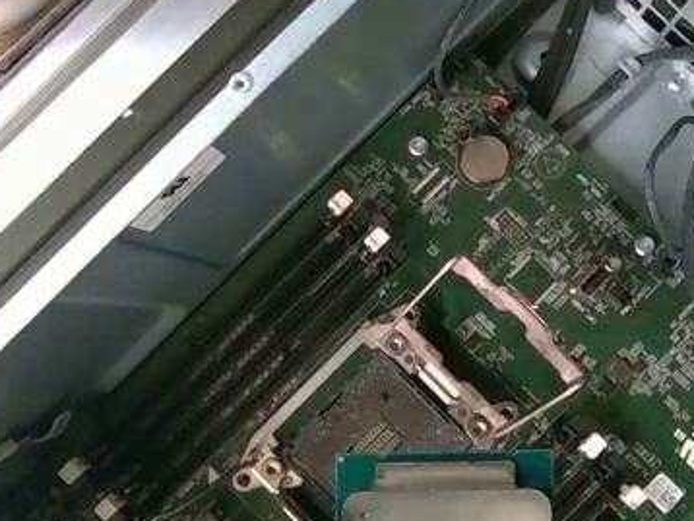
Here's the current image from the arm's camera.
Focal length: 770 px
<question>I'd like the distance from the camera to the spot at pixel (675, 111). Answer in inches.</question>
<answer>Around 12.7 in</answer>
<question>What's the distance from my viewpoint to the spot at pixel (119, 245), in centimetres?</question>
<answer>Around 21.1 cm</answer>
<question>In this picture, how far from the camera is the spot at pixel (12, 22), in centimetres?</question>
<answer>Around 34.8 cm</answer>
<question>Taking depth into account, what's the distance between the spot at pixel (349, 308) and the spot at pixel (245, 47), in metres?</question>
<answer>Around 0.157 m</answer>
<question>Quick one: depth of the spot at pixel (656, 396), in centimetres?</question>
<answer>Around 30.0 cm</answer>
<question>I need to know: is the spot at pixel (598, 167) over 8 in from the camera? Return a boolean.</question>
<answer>True</answer>
